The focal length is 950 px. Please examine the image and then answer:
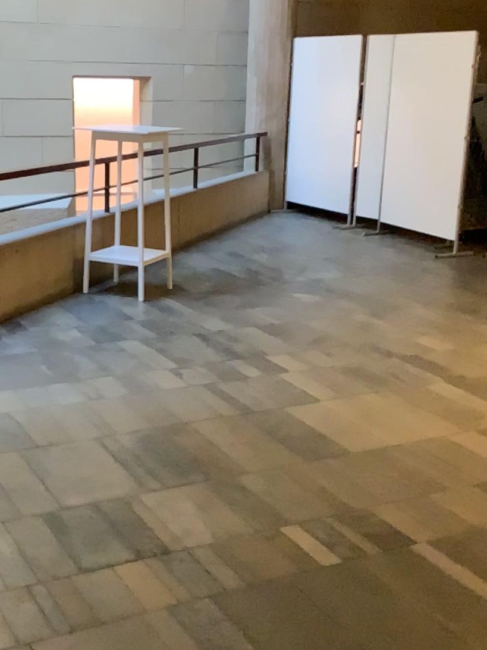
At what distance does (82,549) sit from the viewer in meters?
3.25

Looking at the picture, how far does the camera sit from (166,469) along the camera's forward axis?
12.9ft

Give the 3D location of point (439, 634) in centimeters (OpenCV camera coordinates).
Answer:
(58, 92, 287)

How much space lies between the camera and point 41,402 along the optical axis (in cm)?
457

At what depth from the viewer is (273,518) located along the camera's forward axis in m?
3.56

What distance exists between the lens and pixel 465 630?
2.90m

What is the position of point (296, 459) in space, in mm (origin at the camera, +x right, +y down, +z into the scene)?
(225, 581, 4095)

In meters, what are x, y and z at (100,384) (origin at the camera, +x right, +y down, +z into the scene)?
(-0.74, 0.31, 4.84)

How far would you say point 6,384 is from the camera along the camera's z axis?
4774 mm

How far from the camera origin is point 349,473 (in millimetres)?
3981

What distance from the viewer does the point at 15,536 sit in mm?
3317

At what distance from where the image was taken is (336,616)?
9.62 ft
